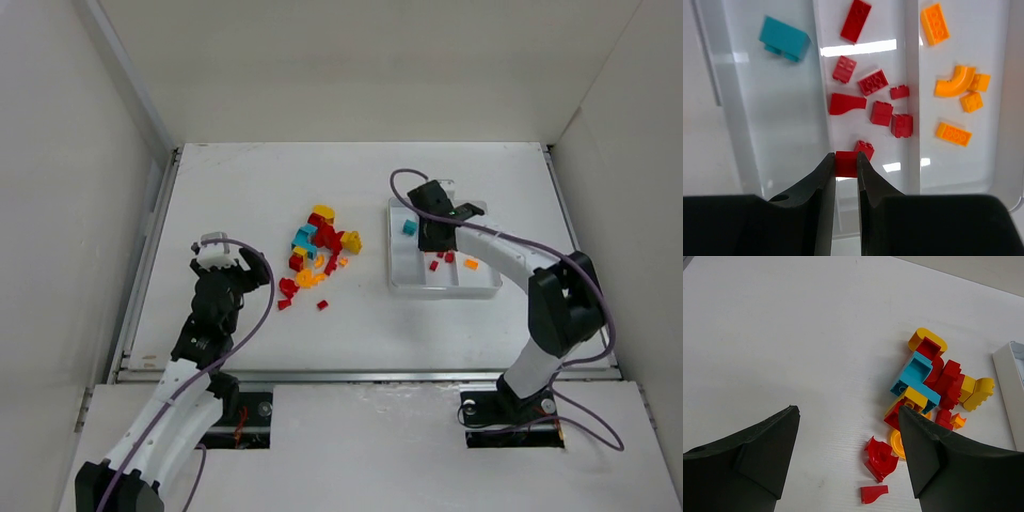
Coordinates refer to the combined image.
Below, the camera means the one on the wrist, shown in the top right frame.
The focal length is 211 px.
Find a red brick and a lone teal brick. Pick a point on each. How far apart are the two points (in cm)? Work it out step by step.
Red brick: pixel (846, 164), depth ≈ 13.8 cm
Lone teal brick: pixel (784, 38), depth ≈ 15.7 cm
Gap in the image plane ≈ 10.2 cm
Depth gap = 15.7 − 13.8 = 1.9 cm
Total distance = √(gap in the image plane² + depth gap²) = √(10.2² + 1.9²) = 10.4 cm
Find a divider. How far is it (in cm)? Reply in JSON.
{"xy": [823, 80], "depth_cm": 19.2}
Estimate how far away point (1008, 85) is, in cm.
20.6
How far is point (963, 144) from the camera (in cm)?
21.6
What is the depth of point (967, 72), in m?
0.201
